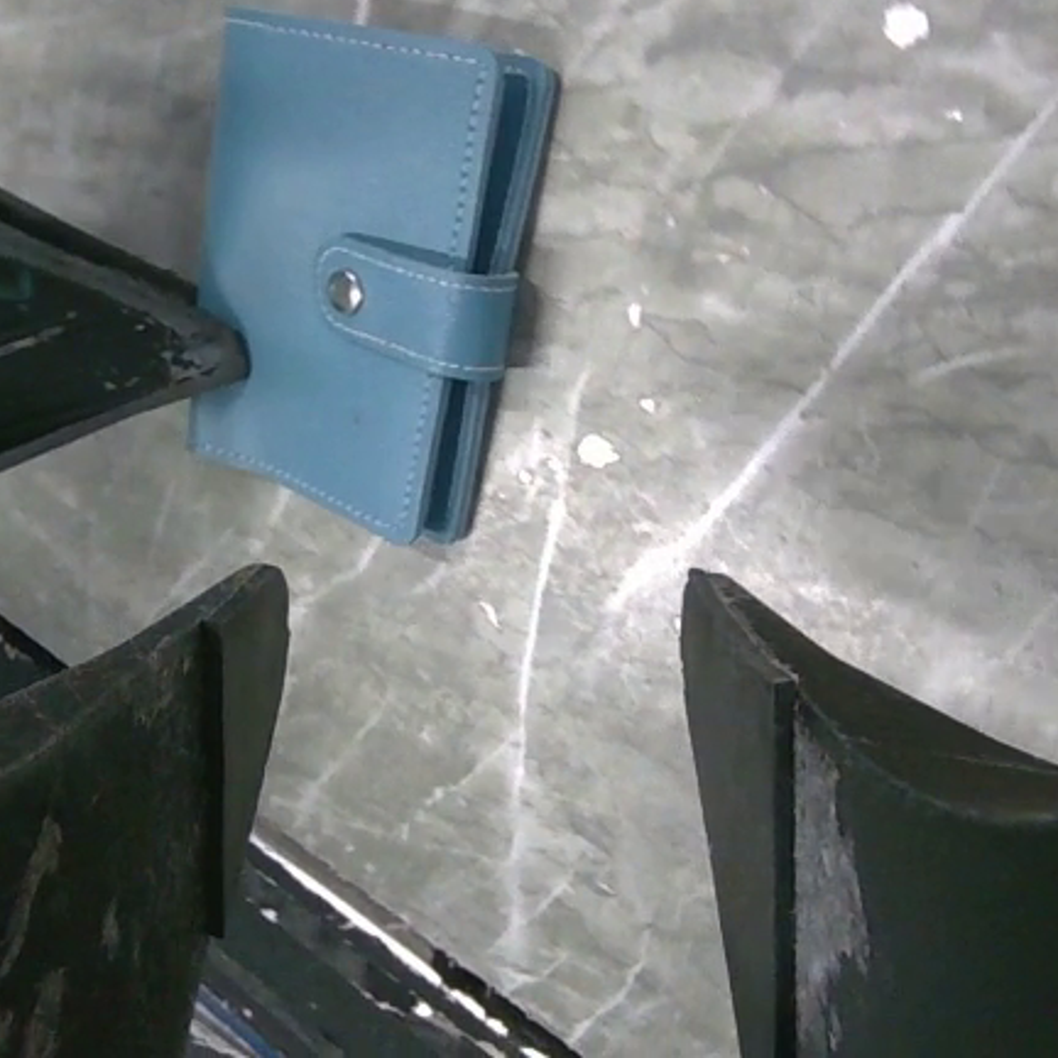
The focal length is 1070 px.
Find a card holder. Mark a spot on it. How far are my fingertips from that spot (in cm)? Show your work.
Where the fingertips would meet: at (482, 599), depth: about 14.9 cm
Card holder: at (385, 126), depth: about 21.3 cm
Forward = object depth - fingertip depth = 21.3 - 14.9 = 6.4 cm
Right of the fingertips: about -2.2 cm
Down from the fingertips: about -8.7 cm
Distance = sqrt(forward^2 + right^2 + down^2) = sqrt(6.4^2 + (-2.2)^2 + (-8.7)^2) = 11.0 cm
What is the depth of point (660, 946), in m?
0.226
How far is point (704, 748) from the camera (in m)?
0.128
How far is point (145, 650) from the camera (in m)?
0.110
